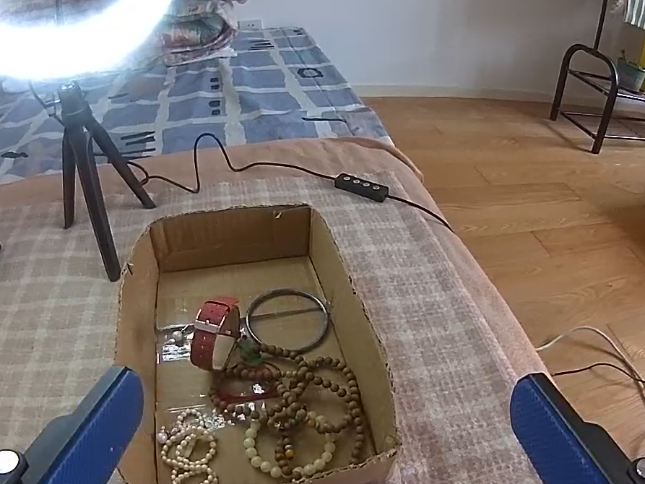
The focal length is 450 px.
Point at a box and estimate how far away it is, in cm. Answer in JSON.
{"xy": [184, 261], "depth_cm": 42.3}
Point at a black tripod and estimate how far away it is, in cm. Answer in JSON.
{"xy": [84, 131], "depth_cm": 39.5}
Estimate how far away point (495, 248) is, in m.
1.008
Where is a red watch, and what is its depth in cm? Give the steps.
Position in the image: (217, 317)
Endpoints: (210, 370), (220, 297)
Apparent span = √((220 - 210)² + (370 - 297)²) = 74 px
Real span ≈ 5.4 cm
Distance = focal length · real span / apparent span = 450 · 5.4 / 74 = 32.8 cm
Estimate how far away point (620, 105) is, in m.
1.847
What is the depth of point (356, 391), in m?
0.316
